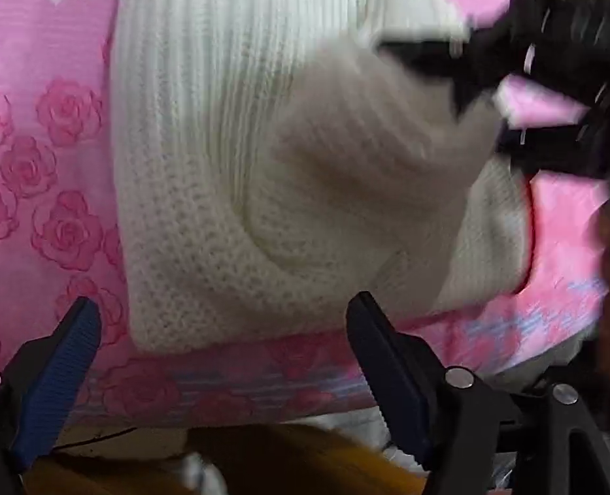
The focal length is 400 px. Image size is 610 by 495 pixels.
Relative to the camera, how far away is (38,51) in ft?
0.50

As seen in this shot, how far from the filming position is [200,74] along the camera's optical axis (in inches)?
6.01

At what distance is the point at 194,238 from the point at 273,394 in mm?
92

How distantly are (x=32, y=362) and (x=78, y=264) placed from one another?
0.09 metres

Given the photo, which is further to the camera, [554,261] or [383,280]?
[554,261]

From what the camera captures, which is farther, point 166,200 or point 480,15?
point 480,15

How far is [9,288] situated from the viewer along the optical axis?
13.7 cm

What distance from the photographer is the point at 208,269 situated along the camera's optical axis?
0.487 feet

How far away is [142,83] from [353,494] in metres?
0.35

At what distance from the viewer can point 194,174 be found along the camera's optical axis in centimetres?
14.9

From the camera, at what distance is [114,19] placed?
17.3 cm

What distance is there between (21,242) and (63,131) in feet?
0.18

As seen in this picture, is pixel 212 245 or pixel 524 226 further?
pixel 524 226

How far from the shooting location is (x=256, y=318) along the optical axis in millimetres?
163

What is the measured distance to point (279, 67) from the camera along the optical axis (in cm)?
16.5

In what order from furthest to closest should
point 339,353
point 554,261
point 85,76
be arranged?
point 554,261
point 339,353
point 85,76

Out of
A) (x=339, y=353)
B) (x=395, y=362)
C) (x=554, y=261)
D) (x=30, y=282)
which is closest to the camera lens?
(x=395, y=362)

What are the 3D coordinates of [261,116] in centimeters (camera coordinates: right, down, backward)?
(-1.8, -5.5, -16.2)

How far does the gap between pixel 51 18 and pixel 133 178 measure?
0.11 metres

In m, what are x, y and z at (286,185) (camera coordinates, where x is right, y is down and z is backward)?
(-0.007, -0.024, -0.157)

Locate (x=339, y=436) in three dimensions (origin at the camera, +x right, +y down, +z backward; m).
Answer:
(0.047, 0.211, -0.415)

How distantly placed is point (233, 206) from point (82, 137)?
8.2 centimetres

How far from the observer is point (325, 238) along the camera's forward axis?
0.17 meters
